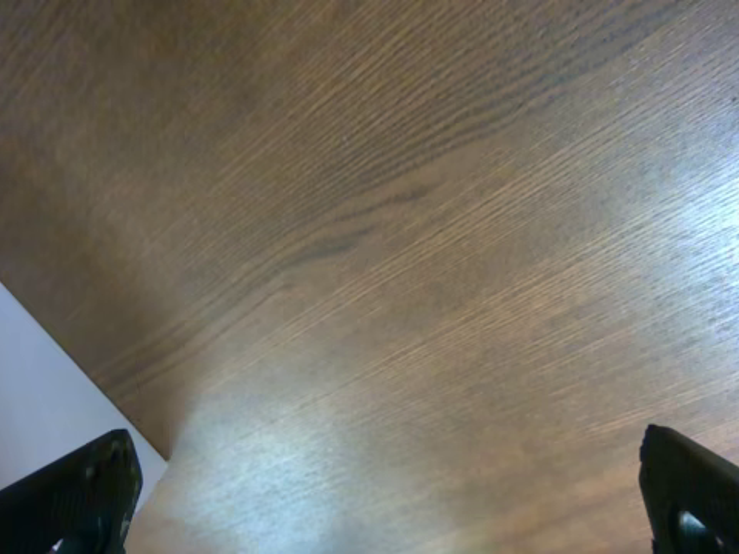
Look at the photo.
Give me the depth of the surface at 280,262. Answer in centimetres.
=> 28.8
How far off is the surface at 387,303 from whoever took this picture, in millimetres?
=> 290
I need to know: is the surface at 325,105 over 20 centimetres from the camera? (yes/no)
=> yes
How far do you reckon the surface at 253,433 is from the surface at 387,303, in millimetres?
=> 149
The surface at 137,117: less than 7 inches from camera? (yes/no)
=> no
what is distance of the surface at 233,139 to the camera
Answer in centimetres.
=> 25.9
